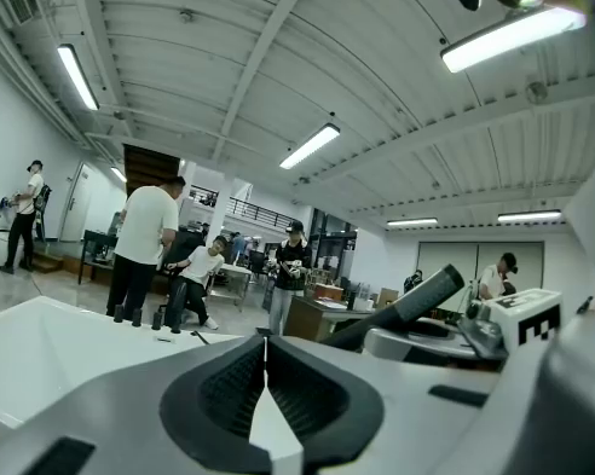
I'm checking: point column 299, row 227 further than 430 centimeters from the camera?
No

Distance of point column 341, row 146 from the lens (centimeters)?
267.2

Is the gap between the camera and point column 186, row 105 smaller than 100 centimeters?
No

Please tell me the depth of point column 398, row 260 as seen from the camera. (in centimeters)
559.6

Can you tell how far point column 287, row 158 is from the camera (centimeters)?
264.2

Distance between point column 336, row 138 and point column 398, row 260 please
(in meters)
4.585

